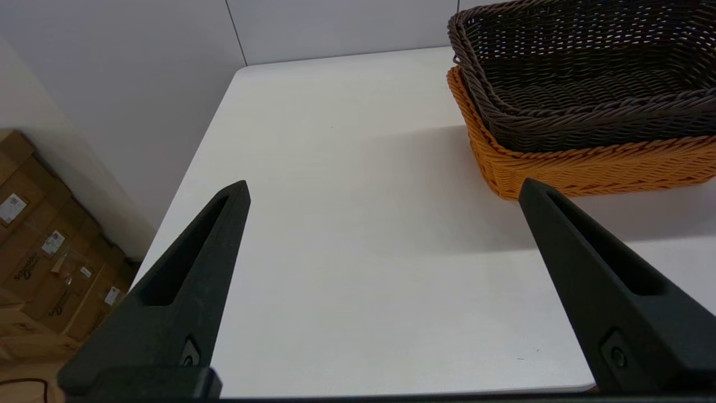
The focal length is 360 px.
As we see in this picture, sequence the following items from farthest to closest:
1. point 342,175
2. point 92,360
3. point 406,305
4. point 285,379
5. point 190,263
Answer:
point 342,175 → point 406,305 → point 285,379 → point 190,263 → point 92,360

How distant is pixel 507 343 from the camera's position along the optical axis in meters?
0.285

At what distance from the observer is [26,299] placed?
0.771 m

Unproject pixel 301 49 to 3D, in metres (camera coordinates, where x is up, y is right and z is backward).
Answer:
(0.283, -0.112, -0.648)

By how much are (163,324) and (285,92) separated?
57.6 cm

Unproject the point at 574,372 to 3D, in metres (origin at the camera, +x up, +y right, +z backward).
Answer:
(-0.124, 0.157, -0.266)

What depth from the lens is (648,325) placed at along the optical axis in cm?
6.8

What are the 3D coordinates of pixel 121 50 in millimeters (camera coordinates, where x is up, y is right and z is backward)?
(265, -410, -605)

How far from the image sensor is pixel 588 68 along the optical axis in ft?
1.537

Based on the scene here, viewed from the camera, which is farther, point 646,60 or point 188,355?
point 646,60

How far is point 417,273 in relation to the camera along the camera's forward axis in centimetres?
33.5

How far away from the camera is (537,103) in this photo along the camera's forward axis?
44.8 cm

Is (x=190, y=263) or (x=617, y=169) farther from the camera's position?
(x=617, y=169)

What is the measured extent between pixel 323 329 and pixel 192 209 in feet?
0.724

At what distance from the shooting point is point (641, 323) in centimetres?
6.9

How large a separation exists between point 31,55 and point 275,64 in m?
0.400

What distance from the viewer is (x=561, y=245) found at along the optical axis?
98 millimetres

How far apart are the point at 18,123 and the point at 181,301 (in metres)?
0.959

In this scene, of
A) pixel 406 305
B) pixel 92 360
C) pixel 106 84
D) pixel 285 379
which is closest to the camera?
pixel 92 360

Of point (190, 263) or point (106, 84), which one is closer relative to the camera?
point (190, 263)

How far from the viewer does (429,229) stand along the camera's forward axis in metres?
0.371

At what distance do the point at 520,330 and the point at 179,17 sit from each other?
2.159 ft

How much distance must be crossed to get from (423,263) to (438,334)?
0.071 metres
